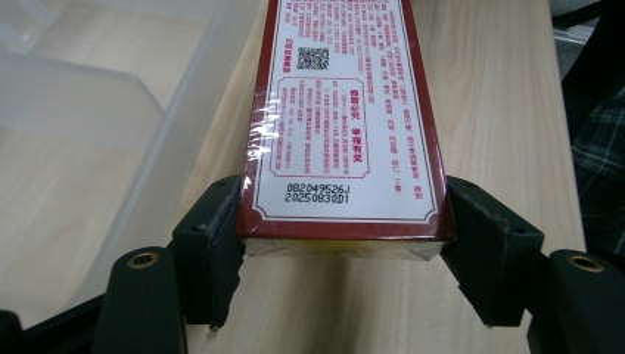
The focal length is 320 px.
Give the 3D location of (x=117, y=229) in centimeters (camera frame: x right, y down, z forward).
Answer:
(-5.9, 1.6, 9.7)

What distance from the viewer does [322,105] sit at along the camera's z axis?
8.9 centimetres

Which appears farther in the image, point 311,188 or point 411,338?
point 411,338

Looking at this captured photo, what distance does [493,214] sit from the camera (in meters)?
0.069

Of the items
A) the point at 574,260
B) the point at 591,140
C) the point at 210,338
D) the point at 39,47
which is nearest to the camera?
the point at 574,260

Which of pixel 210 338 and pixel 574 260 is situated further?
pixel 210 338

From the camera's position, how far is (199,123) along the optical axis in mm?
155

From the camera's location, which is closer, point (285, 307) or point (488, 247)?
point (488, 247)

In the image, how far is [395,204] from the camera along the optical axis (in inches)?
3.04

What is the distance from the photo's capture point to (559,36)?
122.8 centimetres

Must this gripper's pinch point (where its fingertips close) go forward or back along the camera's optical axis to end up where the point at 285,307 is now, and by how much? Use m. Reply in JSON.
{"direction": "forward", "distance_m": 0.023}

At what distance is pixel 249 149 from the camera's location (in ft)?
0.275

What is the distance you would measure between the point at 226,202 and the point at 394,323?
99 millimetres

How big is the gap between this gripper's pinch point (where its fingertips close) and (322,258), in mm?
44

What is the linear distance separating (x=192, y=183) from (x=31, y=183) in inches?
3.00

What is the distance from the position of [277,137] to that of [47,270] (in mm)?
128

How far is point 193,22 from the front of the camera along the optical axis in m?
0.206

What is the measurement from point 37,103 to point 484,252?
17.6 centimetres

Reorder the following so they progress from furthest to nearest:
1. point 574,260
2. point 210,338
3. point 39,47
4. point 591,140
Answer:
point 591,140, point 39,47, point 210,338, point 574,260

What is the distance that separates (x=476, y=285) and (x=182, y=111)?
4.48 inches

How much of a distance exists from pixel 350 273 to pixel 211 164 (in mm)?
87

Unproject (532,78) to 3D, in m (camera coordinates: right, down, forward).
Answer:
(0.139, -0.062, 0.200)

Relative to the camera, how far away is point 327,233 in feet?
0.245

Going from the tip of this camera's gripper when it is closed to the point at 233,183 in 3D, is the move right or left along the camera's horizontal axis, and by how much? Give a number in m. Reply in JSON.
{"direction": "left", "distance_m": 0.030}

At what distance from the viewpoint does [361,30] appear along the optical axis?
10.2 cm

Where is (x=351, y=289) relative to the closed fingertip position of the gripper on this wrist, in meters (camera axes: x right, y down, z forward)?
(0.008, 0.042, 0.027)

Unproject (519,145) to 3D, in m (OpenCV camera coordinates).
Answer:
(0.116, -0.018, 0.178)
